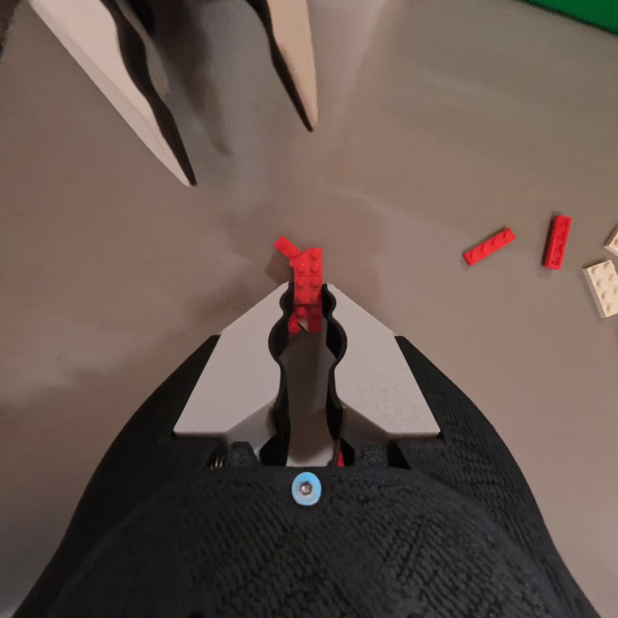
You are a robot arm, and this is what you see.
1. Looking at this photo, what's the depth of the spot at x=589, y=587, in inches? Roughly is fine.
about 6 inches
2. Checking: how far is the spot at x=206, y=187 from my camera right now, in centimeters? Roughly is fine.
about 16 centimeters
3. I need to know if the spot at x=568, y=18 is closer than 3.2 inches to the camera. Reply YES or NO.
NO
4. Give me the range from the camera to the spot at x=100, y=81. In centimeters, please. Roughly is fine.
about 9 centimeters
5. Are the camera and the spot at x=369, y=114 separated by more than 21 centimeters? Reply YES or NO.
NO
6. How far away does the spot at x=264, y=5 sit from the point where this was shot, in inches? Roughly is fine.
about 3 inches
